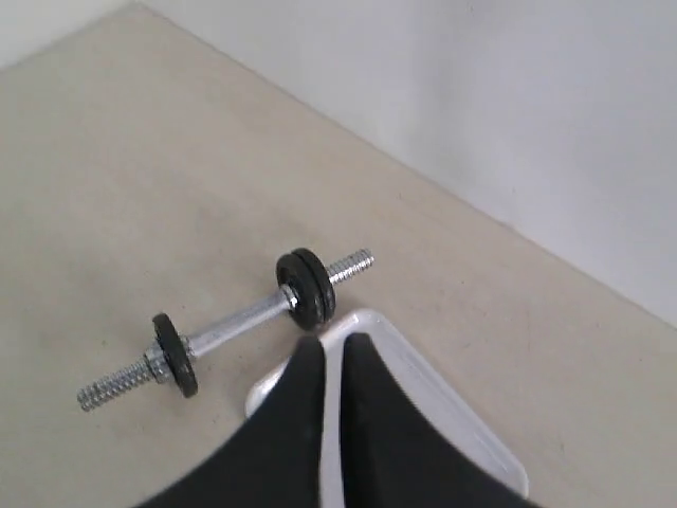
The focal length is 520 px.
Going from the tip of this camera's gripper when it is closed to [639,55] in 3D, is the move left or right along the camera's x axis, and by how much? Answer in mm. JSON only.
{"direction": "right", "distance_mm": 276}

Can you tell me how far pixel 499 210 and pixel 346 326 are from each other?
276 millimetres

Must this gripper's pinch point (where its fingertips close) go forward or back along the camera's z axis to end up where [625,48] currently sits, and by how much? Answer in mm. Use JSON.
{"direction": "forward", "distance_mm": 363}

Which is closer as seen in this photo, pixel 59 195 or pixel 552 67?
pixel 552 67

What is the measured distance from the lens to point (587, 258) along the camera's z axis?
2.202 ft

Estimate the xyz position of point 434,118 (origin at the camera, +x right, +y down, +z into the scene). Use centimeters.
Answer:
(13.1, -15.4, 70.3)

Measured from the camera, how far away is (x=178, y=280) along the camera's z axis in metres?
0.674

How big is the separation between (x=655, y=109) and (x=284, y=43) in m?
0.540

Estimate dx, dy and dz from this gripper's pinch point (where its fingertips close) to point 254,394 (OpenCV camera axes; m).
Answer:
(-0.092, 0.149, 0.465)

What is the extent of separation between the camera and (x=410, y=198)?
0.763 m

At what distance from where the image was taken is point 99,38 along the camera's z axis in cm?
98.6

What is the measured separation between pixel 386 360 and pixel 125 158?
0.502 meters

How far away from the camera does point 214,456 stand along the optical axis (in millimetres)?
69

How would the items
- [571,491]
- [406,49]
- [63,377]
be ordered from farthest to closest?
[406,49]
[63,377]
[571,491]

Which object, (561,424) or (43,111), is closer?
(561,424)

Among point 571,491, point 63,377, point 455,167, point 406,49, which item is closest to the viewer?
point 571,491

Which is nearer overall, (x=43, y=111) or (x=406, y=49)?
(x=406, y=49)

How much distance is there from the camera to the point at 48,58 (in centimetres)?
94.9

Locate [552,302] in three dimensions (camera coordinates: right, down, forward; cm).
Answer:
(27.3, 8.8, 66.4)

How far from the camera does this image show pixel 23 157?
31.56 inches

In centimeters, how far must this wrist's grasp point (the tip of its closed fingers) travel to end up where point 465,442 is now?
49.8

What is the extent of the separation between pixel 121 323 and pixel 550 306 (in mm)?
532

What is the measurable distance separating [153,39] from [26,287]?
1.772ft

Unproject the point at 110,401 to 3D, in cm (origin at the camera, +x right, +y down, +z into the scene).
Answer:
(-25.1, 18.7, 58.2)

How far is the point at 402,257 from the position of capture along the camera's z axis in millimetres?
700

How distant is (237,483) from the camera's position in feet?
0.208

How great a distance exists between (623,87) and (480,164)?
21.4cm
